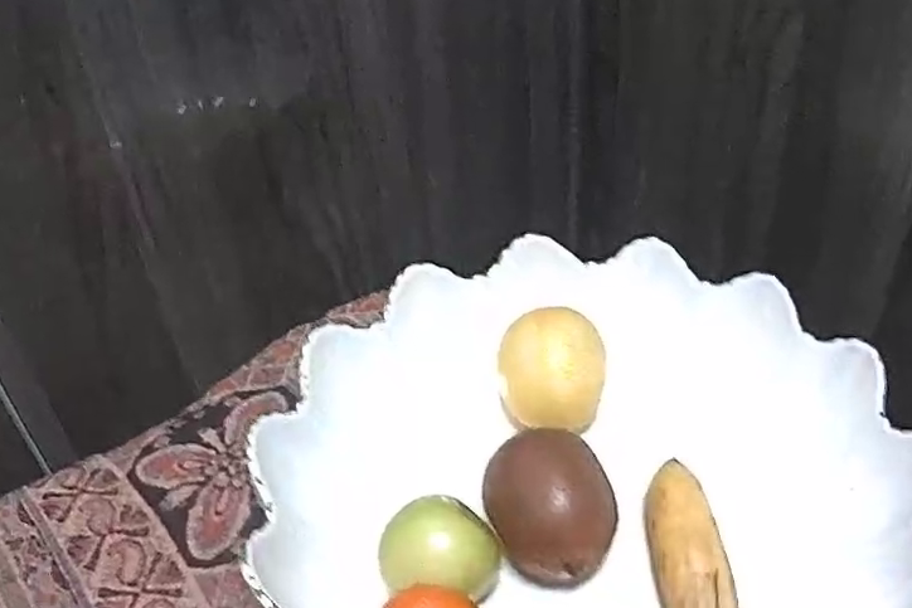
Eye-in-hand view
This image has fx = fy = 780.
Taking the white scalloped plate seen at (x=819, y=494) as the reference point, is the green fruit seen at (x=433, y=544) to the right or to the left in the picture?
Answer: left
Measured against the white scalloped plate seen at (x=819, y=494), does the pale yellow fruit seen at (x=553, y=351) sit left or right in the frame?
Answer: left
Check this for me: is the brown fruit seen at (x=546, y=494) wider than 3 in? (yes/no)
Answer: No
In the image, is the white scalloped plate seen at (x=819, y=494) down or up with respect to the pale yellow fruit seen at (x=553, y=351)?
Answer: down
With the pale yellow fruit seen at (x=553, y=351) as the fixed target, is the green fruit seen at (x=433, y=544) moved down or up in the image?
Answer: up
